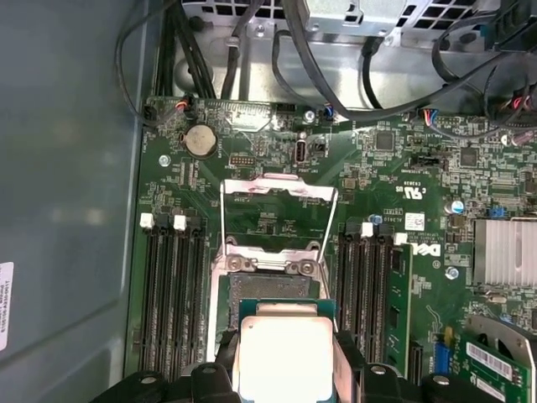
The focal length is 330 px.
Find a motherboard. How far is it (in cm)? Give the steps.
Position in the image: (401, 216)
Edge pixels: (134, 238), (531, 245)
Size in the image = √((531 - 134)² + (245 - 238)²) = 397 px
True size ≈ 25.4 cm
Distance = focal length · true size / size in the image = 330 · 25.4 / 397 = 21.1 cm
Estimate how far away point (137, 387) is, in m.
0.10
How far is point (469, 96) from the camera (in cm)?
24.0
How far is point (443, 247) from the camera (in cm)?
22.1
